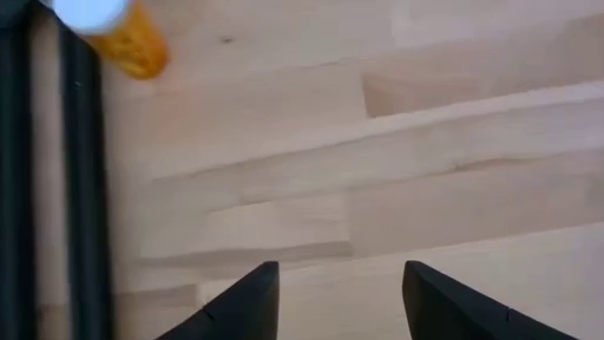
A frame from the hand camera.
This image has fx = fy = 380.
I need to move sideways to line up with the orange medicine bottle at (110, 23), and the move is 12.6 centimetres left.
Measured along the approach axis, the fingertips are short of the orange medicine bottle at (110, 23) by 15.2 centimetres.
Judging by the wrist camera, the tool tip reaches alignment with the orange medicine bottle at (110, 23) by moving up.
